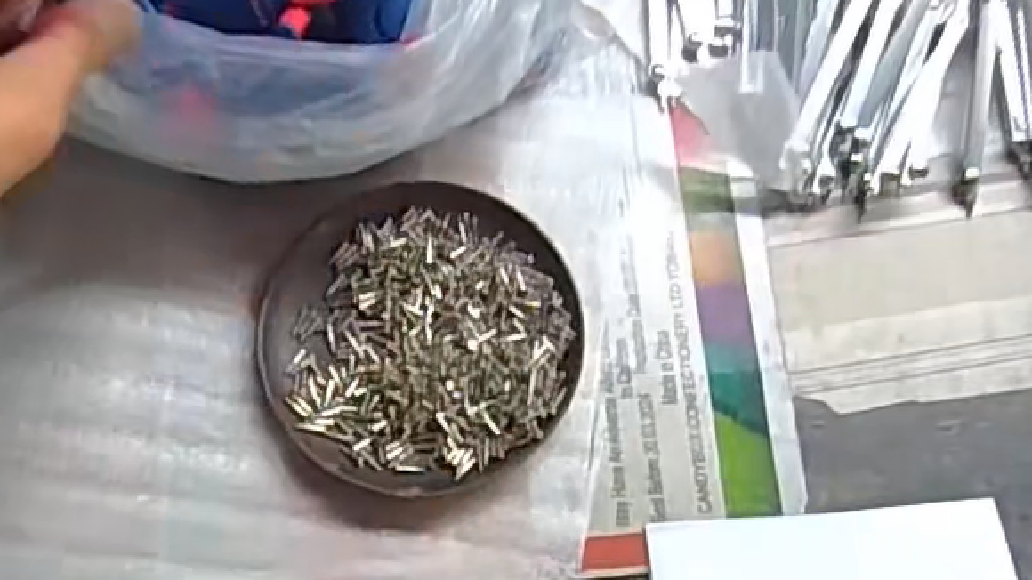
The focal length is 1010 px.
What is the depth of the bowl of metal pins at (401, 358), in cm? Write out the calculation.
Endpoints: (255, 338), (585, 338)
Real span ≈ 12.5 cm
Span in the image = 585 − 255 = 330 px
Distance = focal length × real span / span in the image = 1010 × 12.5 / 330 = 38.3 cm
